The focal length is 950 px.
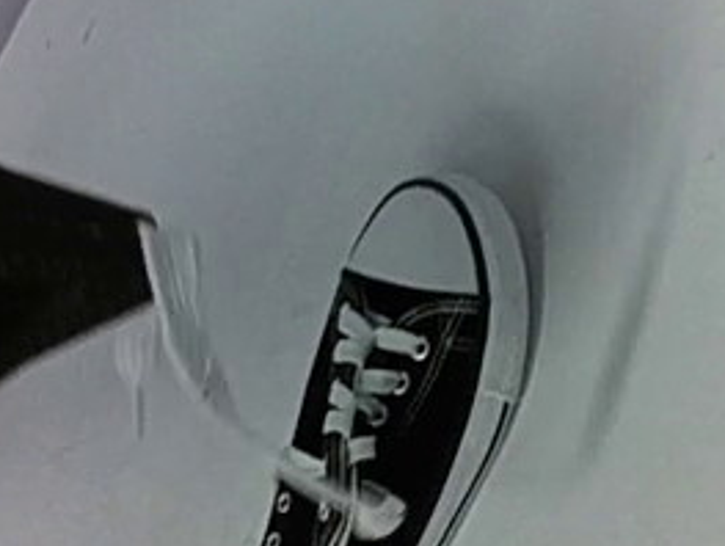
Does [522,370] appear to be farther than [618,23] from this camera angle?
No

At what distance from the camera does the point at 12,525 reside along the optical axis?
1.795 ft

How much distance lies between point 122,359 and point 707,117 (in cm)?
34.7

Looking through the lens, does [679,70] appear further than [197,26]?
No

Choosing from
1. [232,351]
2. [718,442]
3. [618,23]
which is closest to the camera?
[718,442]

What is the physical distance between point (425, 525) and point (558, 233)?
13.4cm

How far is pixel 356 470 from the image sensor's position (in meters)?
0.355

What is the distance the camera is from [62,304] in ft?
0.559

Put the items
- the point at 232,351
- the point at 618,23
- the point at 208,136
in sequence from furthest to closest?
the point at 208,136 > the point at 232,351 > the point at 618,23

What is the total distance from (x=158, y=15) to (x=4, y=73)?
22.6cm

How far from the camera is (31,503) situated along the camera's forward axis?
54.3 centimetres

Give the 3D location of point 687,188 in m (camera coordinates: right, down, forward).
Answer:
(0.130, -0.033, 0.364)

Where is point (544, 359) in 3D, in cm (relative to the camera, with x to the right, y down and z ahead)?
(7.2, 3.5, 37.5)

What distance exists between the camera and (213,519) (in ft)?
1.476

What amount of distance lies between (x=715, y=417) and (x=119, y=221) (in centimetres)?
23.5

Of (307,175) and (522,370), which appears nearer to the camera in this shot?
(522,370)

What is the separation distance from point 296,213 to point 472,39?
0.422ft

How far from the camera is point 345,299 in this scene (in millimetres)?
398

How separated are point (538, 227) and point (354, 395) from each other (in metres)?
0.110

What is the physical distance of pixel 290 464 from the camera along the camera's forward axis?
1.220 feet

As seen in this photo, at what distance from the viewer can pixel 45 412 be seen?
0.568 meters

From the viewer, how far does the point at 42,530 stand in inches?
20.71

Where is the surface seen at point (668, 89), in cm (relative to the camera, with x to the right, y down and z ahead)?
(13.1, -7.9, 38.8)
